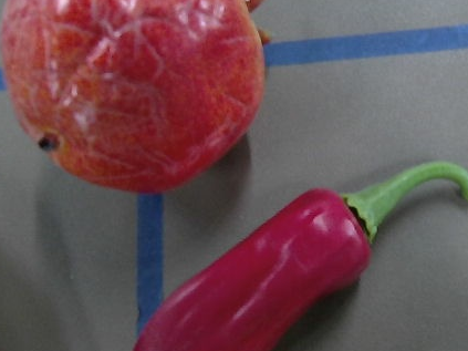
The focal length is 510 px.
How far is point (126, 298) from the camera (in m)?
0.192
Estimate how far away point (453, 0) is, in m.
0.205
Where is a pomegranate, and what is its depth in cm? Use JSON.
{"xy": [134, 70], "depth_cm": 13.4}
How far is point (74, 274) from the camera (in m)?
0.195
